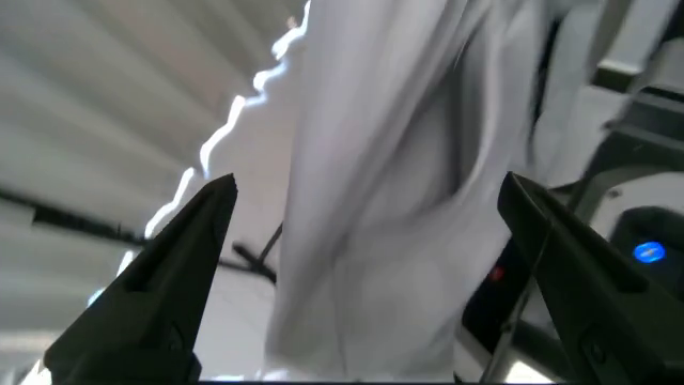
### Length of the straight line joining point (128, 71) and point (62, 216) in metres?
0.73 m

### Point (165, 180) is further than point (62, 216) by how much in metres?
0.84 m

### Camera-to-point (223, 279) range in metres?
1.28 m

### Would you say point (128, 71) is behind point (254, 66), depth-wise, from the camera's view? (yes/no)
No

